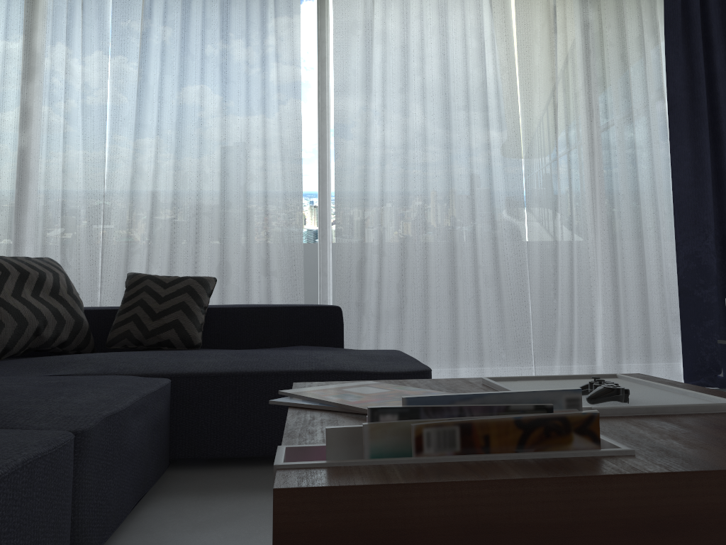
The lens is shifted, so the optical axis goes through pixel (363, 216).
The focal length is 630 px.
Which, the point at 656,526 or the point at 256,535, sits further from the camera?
the point at 256,535

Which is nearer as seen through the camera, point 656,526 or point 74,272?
point 656,526

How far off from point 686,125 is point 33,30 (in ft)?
12.8

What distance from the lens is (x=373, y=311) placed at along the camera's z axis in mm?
3517

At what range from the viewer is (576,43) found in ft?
12.6

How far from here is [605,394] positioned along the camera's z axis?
1006 mm

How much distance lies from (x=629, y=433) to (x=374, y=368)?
4.36 feet

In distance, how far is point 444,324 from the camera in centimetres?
354

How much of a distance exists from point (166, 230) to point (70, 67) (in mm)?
1076

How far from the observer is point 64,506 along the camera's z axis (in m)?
1.07

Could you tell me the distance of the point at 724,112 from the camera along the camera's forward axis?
12.5 ft

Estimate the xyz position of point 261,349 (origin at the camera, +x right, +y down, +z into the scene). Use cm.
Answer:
(-42, 56, 263)

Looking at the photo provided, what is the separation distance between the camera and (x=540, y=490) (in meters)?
0.62

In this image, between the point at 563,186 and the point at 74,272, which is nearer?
the point at 74,272

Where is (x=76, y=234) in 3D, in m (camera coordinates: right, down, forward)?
(-1.60, 0.10, 3.49)

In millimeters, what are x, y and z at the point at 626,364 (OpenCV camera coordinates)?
(1521, 853, 3617)

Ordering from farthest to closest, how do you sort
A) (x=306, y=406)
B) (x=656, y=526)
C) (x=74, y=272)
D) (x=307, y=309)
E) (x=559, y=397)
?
(x=74, y=272) → (x=307, y=309) → (x=306, y=406) → (x=559, y=397) → (x=656, y=526)

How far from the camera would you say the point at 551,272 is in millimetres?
3598

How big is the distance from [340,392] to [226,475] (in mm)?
978

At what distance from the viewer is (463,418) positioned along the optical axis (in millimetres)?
712

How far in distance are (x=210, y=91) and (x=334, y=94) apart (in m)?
0.73

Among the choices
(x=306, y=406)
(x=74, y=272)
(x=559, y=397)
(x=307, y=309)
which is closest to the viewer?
(x=559, y=397)

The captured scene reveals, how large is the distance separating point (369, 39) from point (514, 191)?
1.23 meters
